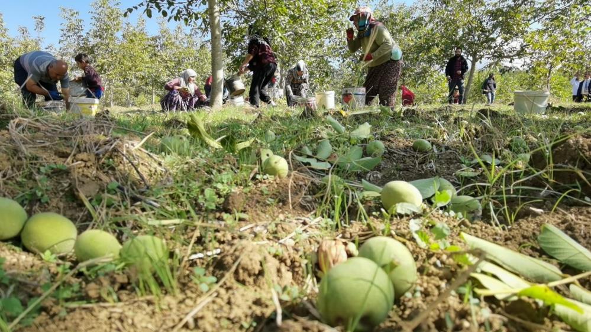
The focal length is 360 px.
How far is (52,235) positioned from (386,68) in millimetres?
5482

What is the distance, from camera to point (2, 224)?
4.02 ft

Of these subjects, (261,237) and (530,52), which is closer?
(261,237)

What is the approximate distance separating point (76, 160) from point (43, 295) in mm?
947

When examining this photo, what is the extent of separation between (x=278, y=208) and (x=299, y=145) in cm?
103

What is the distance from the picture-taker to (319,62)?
55.4 feet

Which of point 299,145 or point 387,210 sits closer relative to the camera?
point 387,210

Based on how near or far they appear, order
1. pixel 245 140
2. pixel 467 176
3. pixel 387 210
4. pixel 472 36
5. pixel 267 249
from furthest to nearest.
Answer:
pixel 472 36
pixel 245 140
pixel 467 176
pixel 387 210
pixel 267 249

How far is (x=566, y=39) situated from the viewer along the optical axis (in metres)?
11.3

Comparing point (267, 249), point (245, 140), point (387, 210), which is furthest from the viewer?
point (245, 140)

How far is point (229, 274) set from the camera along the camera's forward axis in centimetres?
108

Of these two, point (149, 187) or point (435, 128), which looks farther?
point (435, 128)

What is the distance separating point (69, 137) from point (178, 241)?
1253 millimetres

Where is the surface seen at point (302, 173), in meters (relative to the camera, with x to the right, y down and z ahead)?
(0.04, 0.04, 2.04)

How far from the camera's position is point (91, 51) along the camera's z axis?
67.7ft

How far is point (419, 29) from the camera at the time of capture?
55.4 feet

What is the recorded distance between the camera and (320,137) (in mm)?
2785

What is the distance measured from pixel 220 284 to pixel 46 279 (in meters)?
0.52

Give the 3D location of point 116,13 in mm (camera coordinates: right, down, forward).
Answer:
(-10537, -8990, 21312)

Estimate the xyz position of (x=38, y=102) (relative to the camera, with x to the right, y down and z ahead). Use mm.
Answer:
(-4036, -1000, 5699)

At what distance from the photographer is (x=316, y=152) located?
2523mm

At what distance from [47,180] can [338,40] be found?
793 inches

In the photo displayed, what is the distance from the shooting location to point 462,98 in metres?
11.9
